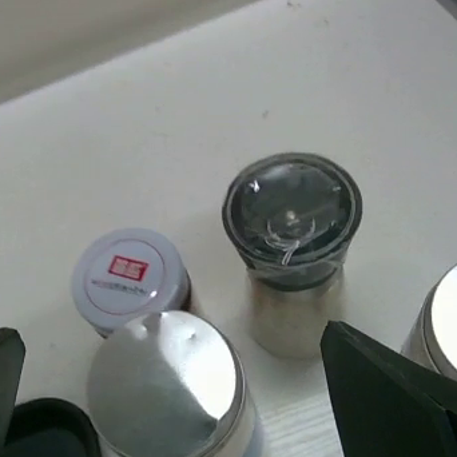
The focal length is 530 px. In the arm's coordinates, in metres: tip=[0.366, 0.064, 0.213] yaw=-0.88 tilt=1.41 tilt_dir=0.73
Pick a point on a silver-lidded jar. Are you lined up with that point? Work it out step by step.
Silver-lidded jar: pixel (169, 401)
Where the gripper would land if it went straight down: (201, 385)
Error right in the picture ~ -0.012 m
Error up in the picture ~ -0.005 m
Picture right, in the arm's axes = (cos(yaw), sin(yaw)) = (cos(-0.88), sin(-0.88)) = (0.637, -0.771)
Picture up, in the arm's axes = (-sin(yaw), cos(yaw)) = (0.771, 0.637)
Move = error right * picture right + error up * picture up = -0.012 * (0.637, -0.771) + (-0.005) * (0.771, 0.637) = (-0.011, 0.006) m
Goal = tip + move = (0.366, 0.064) + (-0.011, 0.006) = (0.355, 0.070) m
Distance to move = sqrt((-0.011)**2 + 0.006**2) = 0.013 m
Lined up (within 0.02 m)? 0.013 < 0.02, so yes
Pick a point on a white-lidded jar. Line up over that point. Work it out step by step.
White-lidded jar: pixel (130, 274)
Where the gripper would land if it went straight down: (201, 385)
Error right in the picture ~ -0.047 m
Error up in the picture ~ 0.079 m
Picture right, in the arm's axes = (cos(yaw), sin(yaw)) = (cos(-0.88), sin(-0.88)) = (0.637, -0.771)
Picture up, in the arm's axes = (-sin(yaw), cos(yaw)) = (0.771, 0.637)
Move = error right * picture right + error up * picture up = -0.047 * (0.637, -0.771) + 0.079 * (0.771, 0.637) = (0.031, 0.087) m
Goal = tip + move = (0.366, 0.064) + (0.031, 0.087) = (0.397, 0.151) m
Distance to move = sqrt(0.031**2 + 0.087**2) = 0.092 m
Lined up before moving (within 0.02 m)? 0.092 >= 0.02, so no
